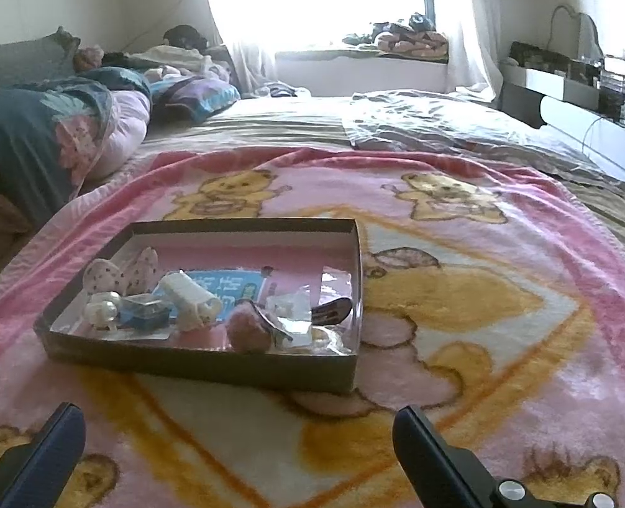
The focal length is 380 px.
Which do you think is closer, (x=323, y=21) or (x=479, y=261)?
(x=479, y=261)

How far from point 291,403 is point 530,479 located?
0.192 m

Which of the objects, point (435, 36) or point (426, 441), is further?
point (435, 36)

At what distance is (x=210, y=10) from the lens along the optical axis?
93.37 inches

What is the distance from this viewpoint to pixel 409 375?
298 mm

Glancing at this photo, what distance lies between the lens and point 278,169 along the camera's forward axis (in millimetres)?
732

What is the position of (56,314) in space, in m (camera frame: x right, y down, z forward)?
(-0.263, 0.058, 0.327)

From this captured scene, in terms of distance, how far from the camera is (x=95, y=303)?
1.036 feet

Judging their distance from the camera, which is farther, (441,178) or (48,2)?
(48,2)

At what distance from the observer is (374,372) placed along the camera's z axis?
302 millimetres

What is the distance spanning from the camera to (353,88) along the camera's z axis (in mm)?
2719

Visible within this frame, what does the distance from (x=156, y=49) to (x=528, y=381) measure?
264.0 centimetres

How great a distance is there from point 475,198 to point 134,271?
0.544m

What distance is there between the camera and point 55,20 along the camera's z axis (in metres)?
1.658

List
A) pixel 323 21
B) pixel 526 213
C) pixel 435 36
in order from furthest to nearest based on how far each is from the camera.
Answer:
1. pixel 323 21
2. pixel 435 36
3. pixel 526 213

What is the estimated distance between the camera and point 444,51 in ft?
8.253

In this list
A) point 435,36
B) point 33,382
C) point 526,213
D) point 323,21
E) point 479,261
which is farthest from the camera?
point 323,21

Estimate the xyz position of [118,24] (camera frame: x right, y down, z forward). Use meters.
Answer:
(-1.381, -1.873, 2.314)

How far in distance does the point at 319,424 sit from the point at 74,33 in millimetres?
2717

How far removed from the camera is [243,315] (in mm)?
270

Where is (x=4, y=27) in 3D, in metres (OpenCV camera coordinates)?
(-1.520, -1.323, 1.264)

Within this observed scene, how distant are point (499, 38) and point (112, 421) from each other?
319.5cm

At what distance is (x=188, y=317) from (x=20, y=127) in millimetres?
482
